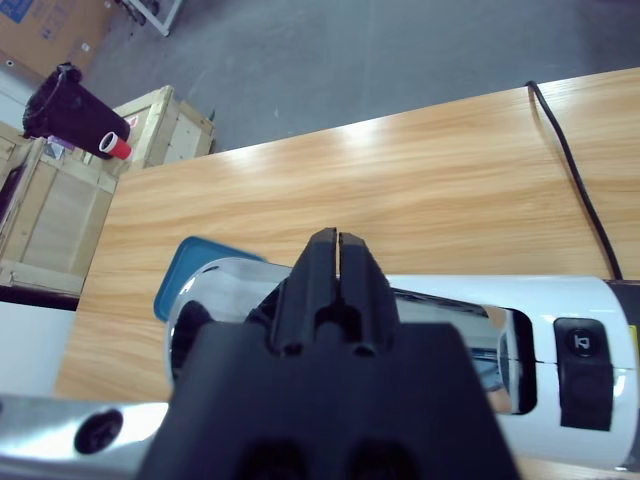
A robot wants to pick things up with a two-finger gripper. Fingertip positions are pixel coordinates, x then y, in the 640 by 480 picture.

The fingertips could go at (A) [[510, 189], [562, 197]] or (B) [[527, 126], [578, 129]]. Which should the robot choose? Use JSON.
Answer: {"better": "B", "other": "misses"}

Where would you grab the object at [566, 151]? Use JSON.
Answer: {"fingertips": [[542, 133], [567, 125]]}

